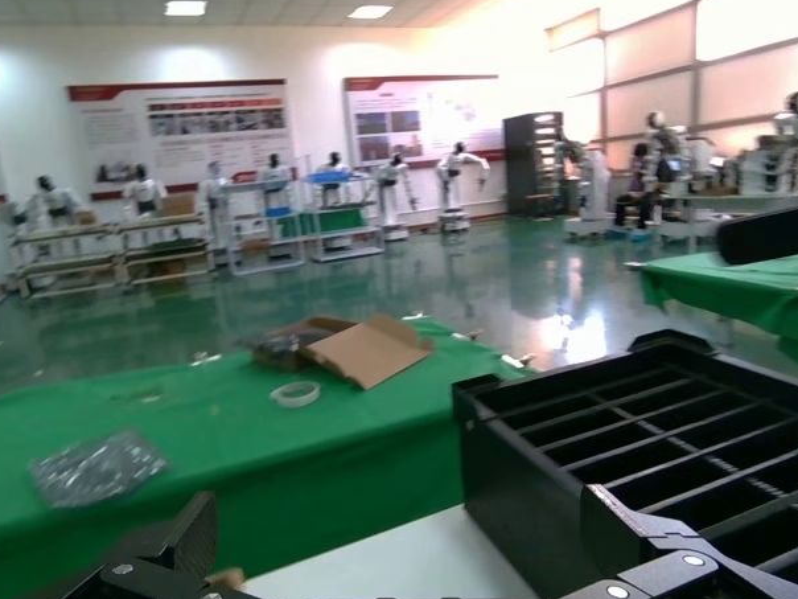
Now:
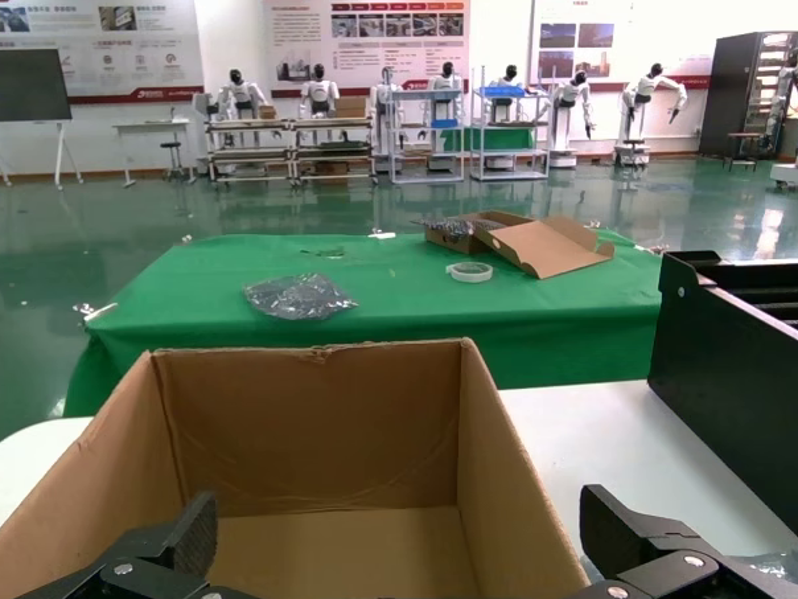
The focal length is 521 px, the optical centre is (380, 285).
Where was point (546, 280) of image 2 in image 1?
[372, 390]
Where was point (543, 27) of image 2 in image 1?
[358, 116]
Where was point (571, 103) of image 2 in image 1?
[393, 182]
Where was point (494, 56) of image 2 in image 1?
[318, 144]
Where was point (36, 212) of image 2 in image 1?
out of view
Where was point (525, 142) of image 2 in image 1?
[357, 220]
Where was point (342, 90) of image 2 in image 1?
[169, 187]
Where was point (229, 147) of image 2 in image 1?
[44, 258]
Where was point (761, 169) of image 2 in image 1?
[557, 224]
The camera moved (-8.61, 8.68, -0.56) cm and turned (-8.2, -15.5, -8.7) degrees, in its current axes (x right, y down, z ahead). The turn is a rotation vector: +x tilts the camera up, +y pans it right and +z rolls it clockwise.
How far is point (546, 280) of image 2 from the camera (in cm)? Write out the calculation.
Match in image 1: (372, 390)
Lens distortion: small
Without the rotation = (372, 390) rotated by (8.2, 15.5, 8.7) degrees = (504, 324)
Disparity in y = 324 − 280 = 44 px
Pixels from centre = 324 − 285 = 39 px
Depth = (focal length × move down − pixels from centre × move ahead) / disparity = (521 × 8.68 − 39 × (-0.56)) / 44 = (4522.28 − (-21.84)) / 44 = 4544.12 / 44 = 103.3 cm
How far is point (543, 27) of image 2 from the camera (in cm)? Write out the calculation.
Match in image 1: (358, 116)
Lens distortion: small
Without the rotation = (358, 116) rotated by (8.2, 15.5, 8.7) degrees = (539, 31)
Disparity in x = 539 − 543 = -4 px, too small to triangulate
Estimated depth ≈ 702.6 cm
